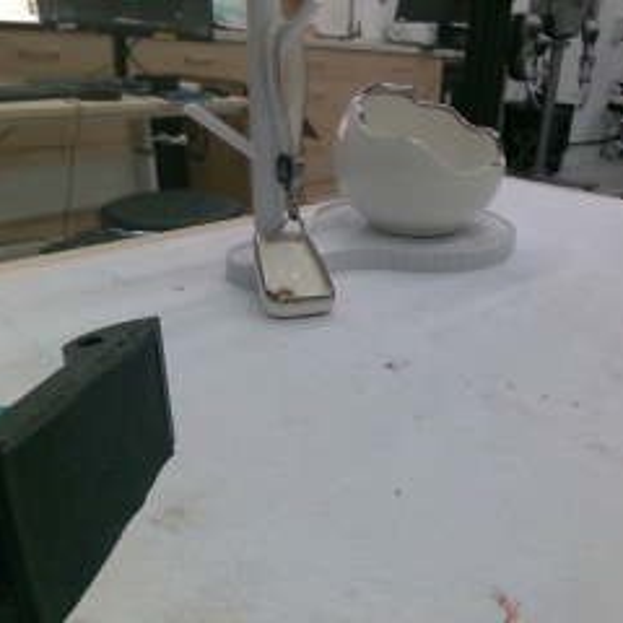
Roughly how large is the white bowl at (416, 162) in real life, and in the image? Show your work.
Physical size ≈ 12.3 cm
Edge pixels: (339, 130), (487, 204)
Apparent size = √((487 - 339)² + (204 - 130)²) = 165 px
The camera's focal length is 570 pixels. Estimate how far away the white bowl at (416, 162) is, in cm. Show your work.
Depth = focal length × physical size / apparent size = 570 × 12.3 / 165 = 42.5 cm
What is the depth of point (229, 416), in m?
0.23
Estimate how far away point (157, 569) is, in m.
0.16
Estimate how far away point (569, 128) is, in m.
3.85
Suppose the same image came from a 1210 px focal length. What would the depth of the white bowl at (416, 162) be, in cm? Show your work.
Depth = focal length × physical size / apparent size = 1210 × 12.3 / 165 = 90.2 cm
